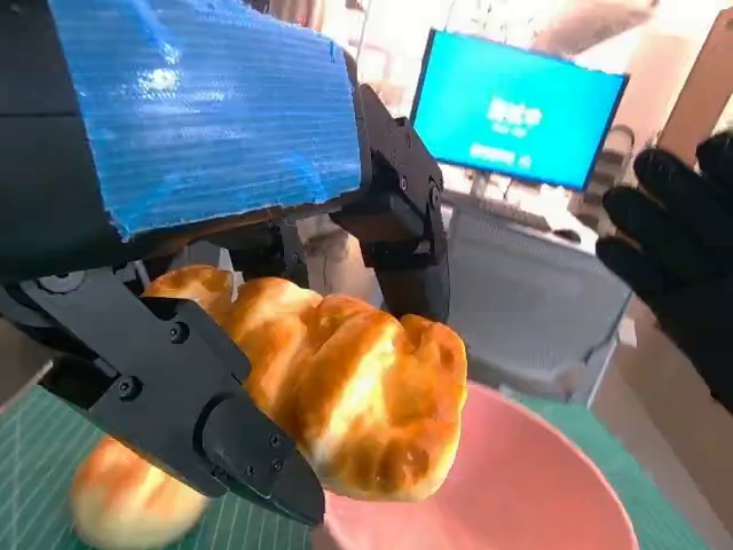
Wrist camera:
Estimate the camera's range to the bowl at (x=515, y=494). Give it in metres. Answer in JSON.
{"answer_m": 0.324}
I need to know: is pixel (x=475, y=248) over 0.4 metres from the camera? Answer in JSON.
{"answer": true}
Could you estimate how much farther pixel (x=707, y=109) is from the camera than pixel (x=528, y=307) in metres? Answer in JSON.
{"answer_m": 2.511}
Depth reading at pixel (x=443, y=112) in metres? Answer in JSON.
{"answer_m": 1.106}
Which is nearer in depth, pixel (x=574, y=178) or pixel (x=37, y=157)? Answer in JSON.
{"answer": "pixel (x=37, y=157)"}
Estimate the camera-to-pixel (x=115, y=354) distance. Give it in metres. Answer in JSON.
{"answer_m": 0.070}
